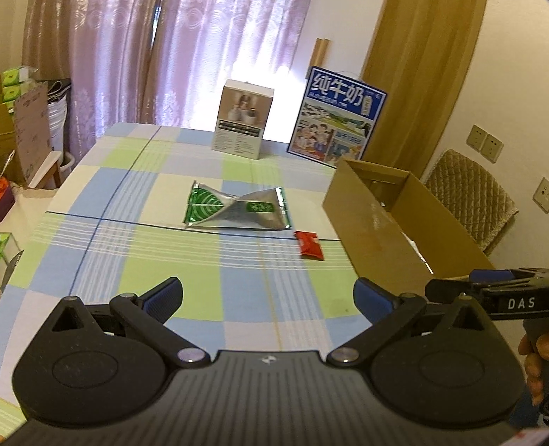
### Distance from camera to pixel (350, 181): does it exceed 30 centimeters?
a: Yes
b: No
a

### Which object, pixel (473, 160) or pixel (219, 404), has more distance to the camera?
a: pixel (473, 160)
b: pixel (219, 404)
a

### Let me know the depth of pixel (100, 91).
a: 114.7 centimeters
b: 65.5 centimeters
a

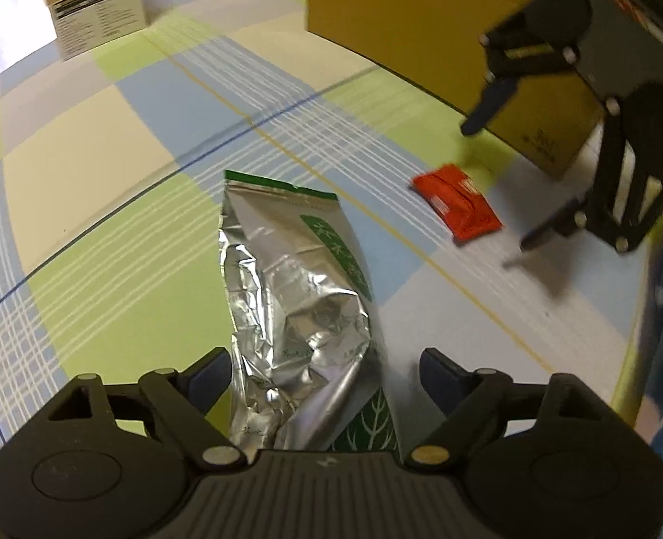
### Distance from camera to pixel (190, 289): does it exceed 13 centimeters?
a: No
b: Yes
b

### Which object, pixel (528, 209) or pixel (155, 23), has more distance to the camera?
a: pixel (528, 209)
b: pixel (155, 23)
b

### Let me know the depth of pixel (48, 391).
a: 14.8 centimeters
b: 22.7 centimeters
a

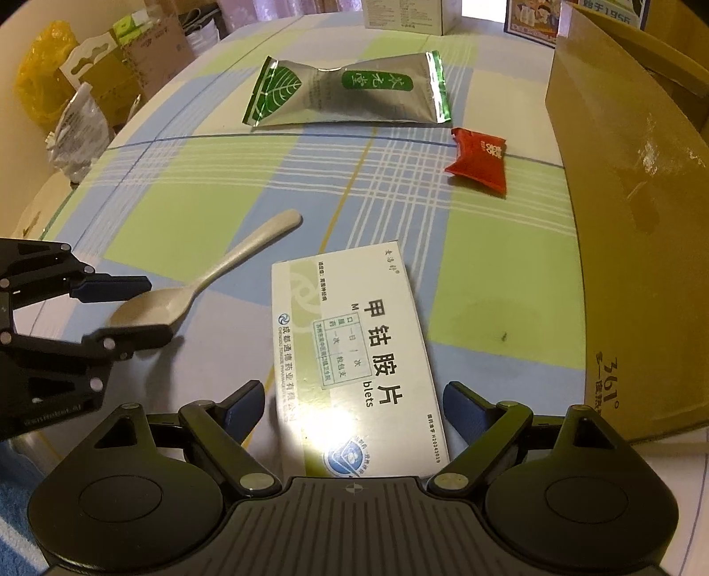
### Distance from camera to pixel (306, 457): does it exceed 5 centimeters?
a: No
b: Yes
b

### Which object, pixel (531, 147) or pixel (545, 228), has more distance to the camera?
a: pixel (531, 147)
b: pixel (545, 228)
a

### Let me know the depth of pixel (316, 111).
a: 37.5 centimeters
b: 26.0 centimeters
b

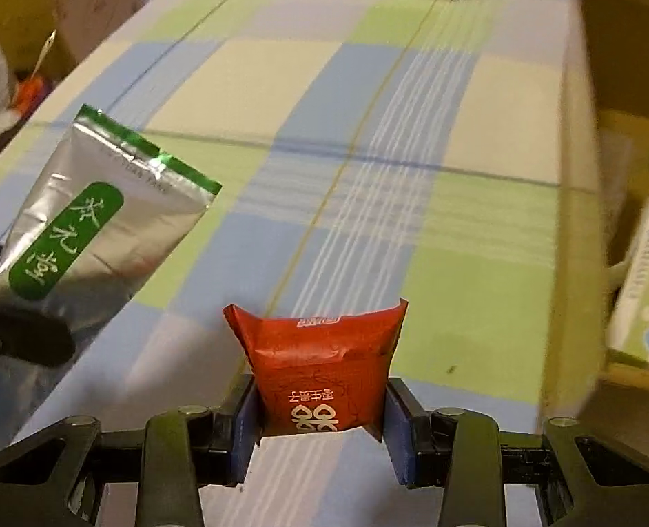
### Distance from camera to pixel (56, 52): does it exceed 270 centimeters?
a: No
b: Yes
a

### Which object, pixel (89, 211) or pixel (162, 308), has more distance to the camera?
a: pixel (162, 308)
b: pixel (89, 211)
a

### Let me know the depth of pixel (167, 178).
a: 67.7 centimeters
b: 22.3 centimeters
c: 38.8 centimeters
b

